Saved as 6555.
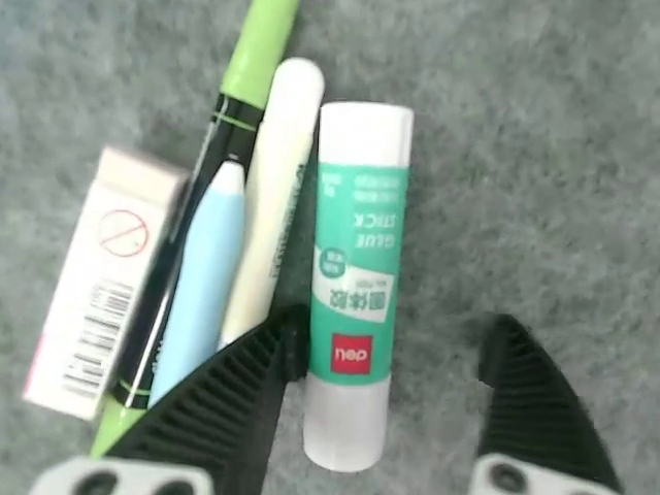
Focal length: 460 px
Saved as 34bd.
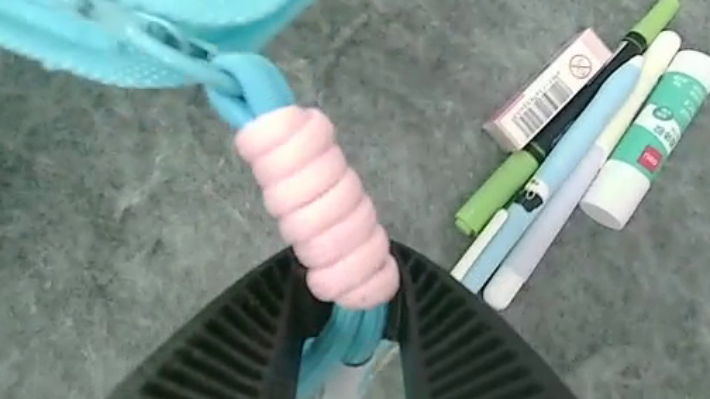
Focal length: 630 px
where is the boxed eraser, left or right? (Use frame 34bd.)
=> Right.
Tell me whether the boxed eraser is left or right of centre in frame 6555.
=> Left.
